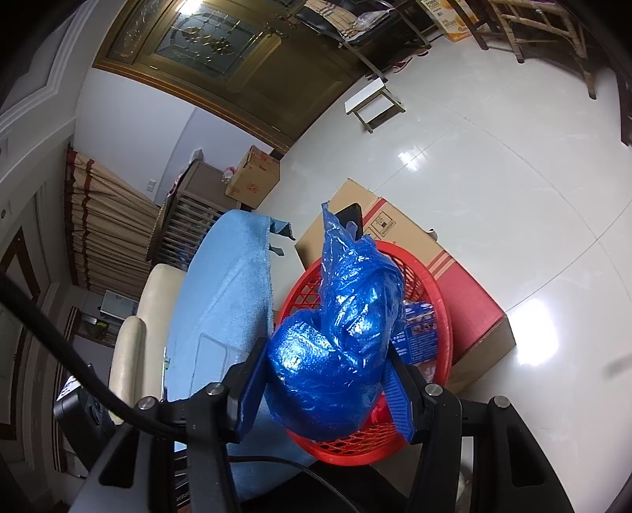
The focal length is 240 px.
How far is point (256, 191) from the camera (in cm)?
222.3
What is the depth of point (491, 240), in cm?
62.3
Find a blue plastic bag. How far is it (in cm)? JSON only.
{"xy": [326, 355], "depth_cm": 9.8}
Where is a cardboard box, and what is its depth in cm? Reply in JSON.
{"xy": [257, 173], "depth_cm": 208.7}
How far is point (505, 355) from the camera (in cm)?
48.4
